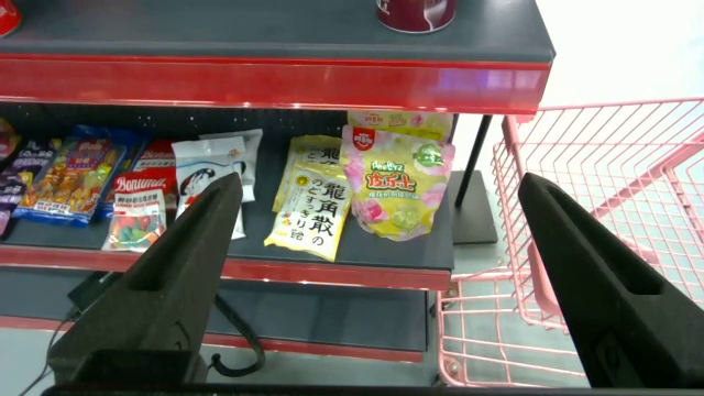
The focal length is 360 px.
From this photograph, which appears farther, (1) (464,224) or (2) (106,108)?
(1) (464,224)

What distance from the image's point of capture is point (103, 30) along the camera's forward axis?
0.319m

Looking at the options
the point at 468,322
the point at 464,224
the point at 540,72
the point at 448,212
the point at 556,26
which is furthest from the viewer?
the point at 556,26

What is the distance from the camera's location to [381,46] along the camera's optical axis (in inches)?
10.91

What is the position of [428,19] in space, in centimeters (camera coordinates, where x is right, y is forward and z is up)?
(6.0, 27.7, 13.7)

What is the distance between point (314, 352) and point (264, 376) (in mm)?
162

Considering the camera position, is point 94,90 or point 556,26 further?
point 556,26

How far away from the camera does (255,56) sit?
0.935ft

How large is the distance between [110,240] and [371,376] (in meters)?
0.713

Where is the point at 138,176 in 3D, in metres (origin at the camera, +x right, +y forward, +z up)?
(-0.415, 0.711, 0.042)

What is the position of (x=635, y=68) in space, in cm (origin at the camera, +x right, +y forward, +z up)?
(132.7, 167.9, 60.2)

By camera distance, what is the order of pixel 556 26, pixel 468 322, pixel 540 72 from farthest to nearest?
pixel 556 26
pixel 468 322
pixel 540 72

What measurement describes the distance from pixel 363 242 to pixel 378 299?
1.281 ft

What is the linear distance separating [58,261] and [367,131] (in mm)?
645

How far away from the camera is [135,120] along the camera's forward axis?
0.790 m

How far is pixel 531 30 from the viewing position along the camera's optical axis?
0.281 metres

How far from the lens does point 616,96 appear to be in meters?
1.604

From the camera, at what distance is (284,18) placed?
314 millimetres

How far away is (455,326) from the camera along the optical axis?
3.188 feet

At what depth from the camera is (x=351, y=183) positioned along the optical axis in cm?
59.0

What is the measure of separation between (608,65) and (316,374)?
6.095 ft

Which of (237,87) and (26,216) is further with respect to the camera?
(26,216)

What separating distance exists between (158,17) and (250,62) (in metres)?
0.118
